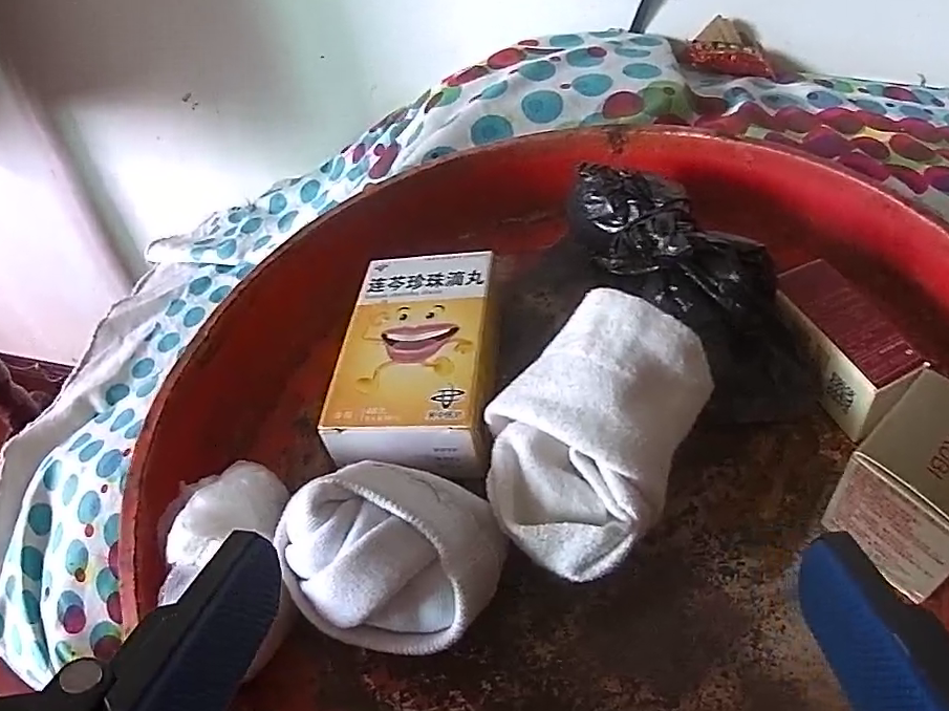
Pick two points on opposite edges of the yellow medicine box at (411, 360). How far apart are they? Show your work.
Physical span ≈ 5.5 cm
Endpoints: (337, 356), (492, 365)
Apparent span = √((492 − 337)² + (365 − 356)²) = 155 px
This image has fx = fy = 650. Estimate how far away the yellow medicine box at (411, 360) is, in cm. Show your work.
Distance = focal length × physical span ÷ apparent span = 650 × 5.5 ÷ 155 = 23.1 cm
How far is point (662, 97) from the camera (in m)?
0.364
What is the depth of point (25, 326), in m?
1.001
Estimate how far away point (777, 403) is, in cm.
21.0
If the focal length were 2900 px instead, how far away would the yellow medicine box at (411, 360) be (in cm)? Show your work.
Distance = focal length × physical span ÷ apparent span = 2900 × 5.5 ÷ 155 = 102.9 cm
